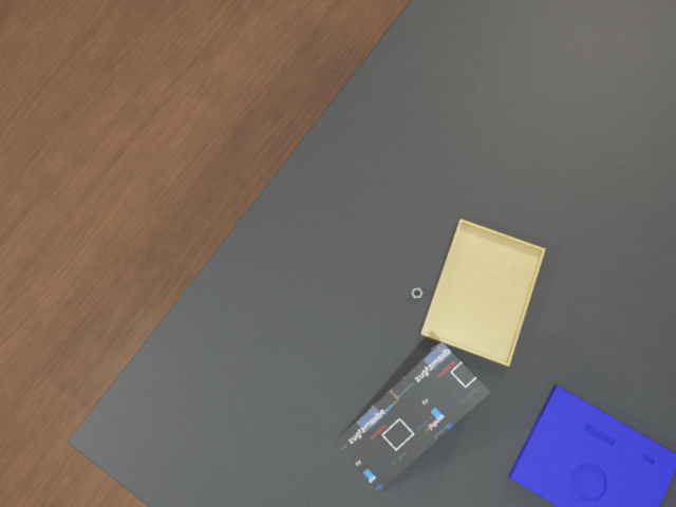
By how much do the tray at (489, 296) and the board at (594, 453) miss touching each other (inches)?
2.4
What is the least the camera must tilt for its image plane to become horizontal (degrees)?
13
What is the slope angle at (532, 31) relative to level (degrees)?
0
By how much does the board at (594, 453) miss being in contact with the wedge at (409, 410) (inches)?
3.0
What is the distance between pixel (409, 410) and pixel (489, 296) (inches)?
7.2
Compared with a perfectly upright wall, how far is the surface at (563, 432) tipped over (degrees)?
90
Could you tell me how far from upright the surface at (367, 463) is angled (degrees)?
67
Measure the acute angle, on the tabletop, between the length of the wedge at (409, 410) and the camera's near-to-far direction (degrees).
46
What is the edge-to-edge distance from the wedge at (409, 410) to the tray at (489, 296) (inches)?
0.4
